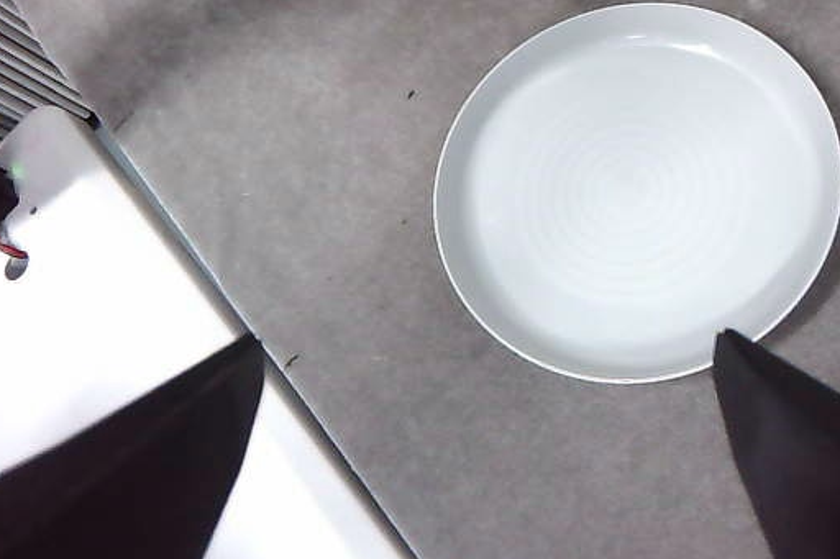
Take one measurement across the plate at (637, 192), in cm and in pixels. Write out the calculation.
True size ≈ 18.2 cm
Opposite edges: (638, 4), (638, 381)
Size in the image = 381 - 4 = 377 px
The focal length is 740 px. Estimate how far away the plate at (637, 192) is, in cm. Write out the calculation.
Depth = focal length * true size / size in the image = 740 * 18.2 / 377 = 35.7 cm
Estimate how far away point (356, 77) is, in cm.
44.0
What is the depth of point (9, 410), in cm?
43.9
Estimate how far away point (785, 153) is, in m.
0.329
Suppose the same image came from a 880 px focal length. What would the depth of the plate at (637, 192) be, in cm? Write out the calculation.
Depth = focal length * true size / size in the image = 880 * 18.2 / 377 = 42.5 cm
